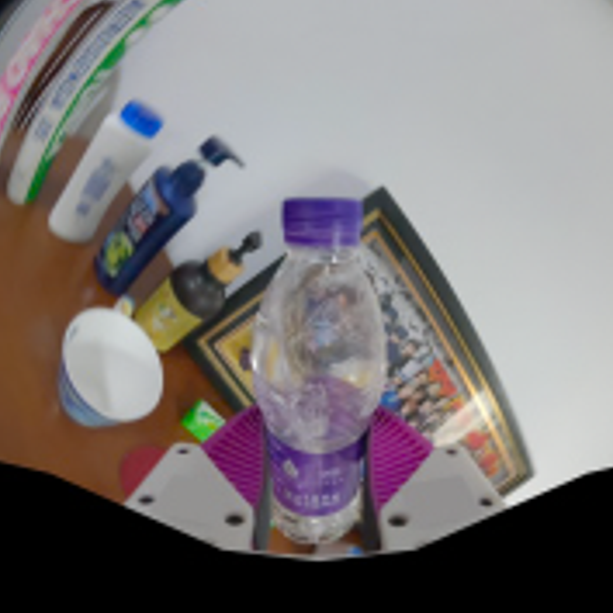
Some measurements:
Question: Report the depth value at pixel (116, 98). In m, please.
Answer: Around 0.443 m.

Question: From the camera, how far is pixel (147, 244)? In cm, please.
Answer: I'd estimate 30.0 cm.

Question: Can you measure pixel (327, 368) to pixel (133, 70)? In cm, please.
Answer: The distance is about 73.5 cm.

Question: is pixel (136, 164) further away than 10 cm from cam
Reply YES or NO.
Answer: YES

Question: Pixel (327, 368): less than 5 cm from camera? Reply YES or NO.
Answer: NO

